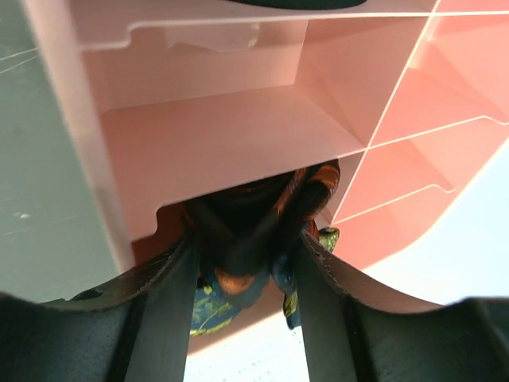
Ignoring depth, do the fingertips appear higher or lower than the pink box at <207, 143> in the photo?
lower
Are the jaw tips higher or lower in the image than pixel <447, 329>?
higher
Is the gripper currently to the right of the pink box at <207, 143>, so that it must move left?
yes
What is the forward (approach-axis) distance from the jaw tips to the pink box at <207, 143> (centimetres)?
2.5 centimeters
